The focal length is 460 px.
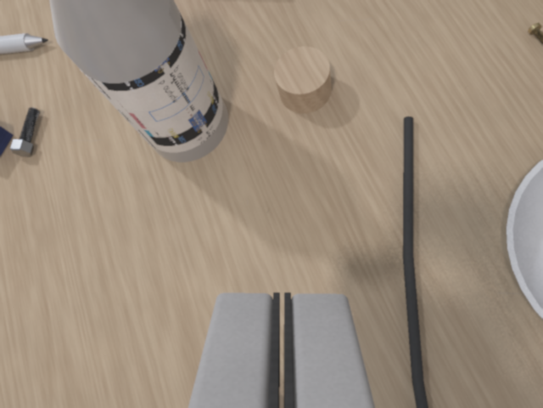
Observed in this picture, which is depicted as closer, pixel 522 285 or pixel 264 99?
pixel 522 285

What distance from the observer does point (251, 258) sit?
273 mm

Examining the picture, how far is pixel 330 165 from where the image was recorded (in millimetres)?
284

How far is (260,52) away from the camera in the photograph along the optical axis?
321 mm

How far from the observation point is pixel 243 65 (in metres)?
0.320

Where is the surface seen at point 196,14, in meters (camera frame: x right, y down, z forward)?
(-0.056, -0.141, 0.342)

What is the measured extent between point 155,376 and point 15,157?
18.7 cm

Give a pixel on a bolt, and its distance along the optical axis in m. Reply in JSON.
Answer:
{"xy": [536, 31], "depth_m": 0.285}

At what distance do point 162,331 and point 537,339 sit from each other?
0.202 metres

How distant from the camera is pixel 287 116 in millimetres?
300

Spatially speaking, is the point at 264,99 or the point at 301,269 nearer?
the point at 301,269

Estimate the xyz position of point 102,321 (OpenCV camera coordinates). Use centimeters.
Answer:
(-10.1, 7.0, 27.6)

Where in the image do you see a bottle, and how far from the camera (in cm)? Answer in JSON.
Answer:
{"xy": [146, 70], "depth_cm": 21.4}

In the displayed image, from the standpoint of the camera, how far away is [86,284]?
28.5cm

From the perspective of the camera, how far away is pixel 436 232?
260mm

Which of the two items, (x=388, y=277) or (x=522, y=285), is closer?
(x=522, y=285)

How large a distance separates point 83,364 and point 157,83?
0.550 ft

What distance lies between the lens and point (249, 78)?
1.034 feet

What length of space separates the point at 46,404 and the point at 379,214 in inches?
8.73
